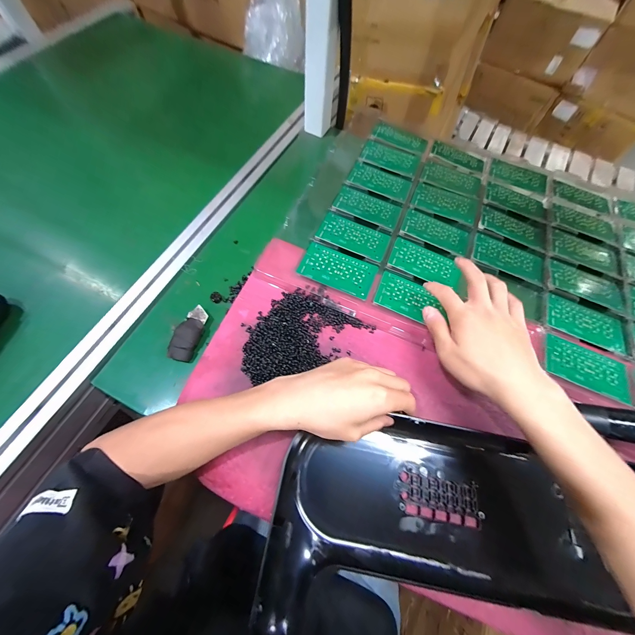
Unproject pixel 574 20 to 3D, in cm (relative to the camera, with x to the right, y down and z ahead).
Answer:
(126.5, -145.7, 134.0)

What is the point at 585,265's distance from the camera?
42.6 cm

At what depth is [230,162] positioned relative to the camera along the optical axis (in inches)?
22.22

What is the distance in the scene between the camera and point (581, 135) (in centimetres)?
160.2

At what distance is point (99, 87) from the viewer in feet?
2.49

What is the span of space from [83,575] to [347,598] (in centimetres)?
30.8

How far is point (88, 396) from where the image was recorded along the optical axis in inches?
13.98

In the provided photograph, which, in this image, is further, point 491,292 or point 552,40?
point 552,40

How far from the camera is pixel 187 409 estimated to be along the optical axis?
10.80 inches

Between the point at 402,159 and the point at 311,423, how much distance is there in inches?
19.50

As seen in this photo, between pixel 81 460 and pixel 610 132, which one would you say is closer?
pixel 81 460

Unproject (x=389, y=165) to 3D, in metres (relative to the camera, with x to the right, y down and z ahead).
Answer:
(0.132, -0.278, 0.499)

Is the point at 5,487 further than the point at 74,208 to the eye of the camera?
No

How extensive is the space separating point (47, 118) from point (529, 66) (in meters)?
2.24

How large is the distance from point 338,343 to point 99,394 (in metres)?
0.33

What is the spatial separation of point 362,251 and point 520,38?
6.791 feet

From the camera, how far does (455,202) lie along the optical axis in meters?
0.47

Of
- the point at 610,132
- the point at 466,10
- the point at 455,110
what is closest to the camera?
the point at 466,10

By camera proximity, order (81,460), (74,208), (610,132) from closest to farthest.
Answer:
(81,460)
(74,208)
(610,132)

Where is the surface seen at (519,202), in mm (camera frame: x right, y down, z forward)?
(357, -202, 482)

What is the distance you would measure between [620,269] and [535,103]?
1861 millimetres

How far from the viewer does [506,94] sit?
5.421ft

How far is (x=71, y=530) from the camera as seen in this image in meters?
0.21
